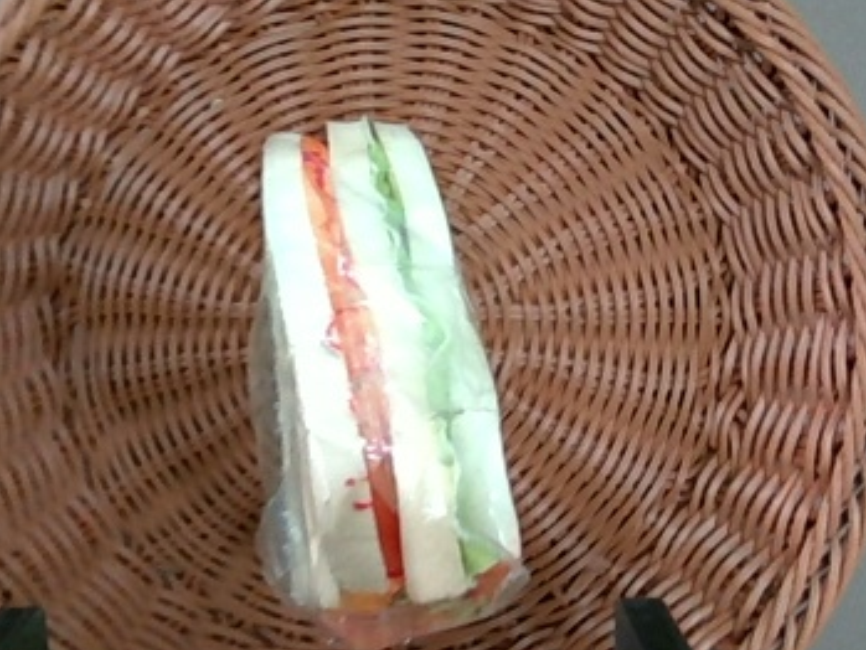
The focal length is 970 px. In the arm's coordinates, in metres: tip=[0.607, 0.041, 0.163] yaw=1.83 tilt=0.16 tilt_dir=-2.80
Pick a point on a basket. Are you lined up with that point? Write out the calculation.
Basket: pixel (651, 150)
Spot straight below the gripper: (343, 504)
Offset right in the image ≈ 0.095 m
Offset up in the image ≈ 0.088 m
Image right, in the arm's axes = (cos(yaw), sin(yaw)) = (cos(1.83), sin(1.83)) = (-0.256, 0.967)
Image up, in the arm's axes = (-sin(yaw), cos(yaw)) = (-0.967, -0.256)
Move = offset right × image right + offset up × image up = 0.095 × (-0.256, 0.967) + 0.088 × (-0.967, -0.256) = (-0.109, 0.069) m
Target = tip + move = (0.607, 0.041) + (-0.109, 0.069) = (0.498, 0.110) m
Distance to move = √((-0.109)² + 0.069²) = 0.129 m
Lined up (within 0.02 m)? 0.129 ≥ 0.02, so no
